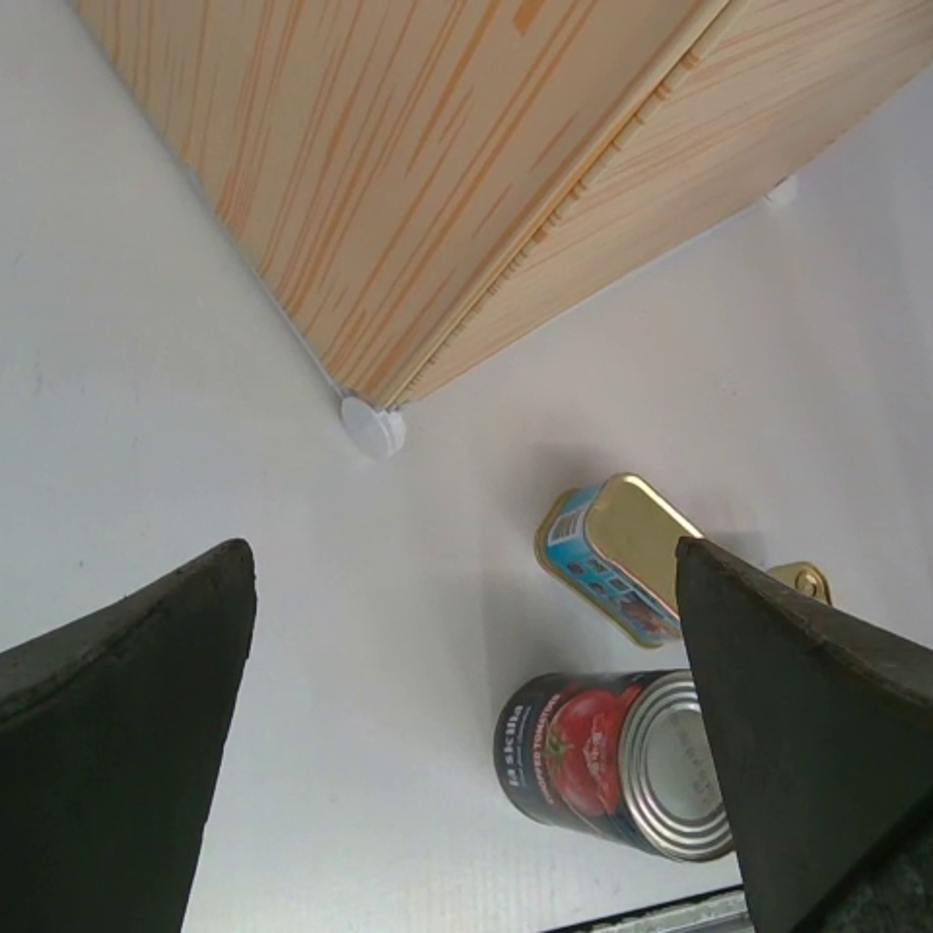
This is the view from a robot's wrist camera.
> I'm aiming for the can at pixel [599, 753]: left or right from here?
Right.
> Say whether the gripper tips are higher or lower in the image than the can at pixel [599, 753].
Higher.
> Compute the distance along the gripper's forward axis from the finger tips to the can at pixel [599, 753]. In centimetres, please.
2.2 centimetres.
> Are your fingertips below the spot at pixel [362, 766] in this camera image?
No.
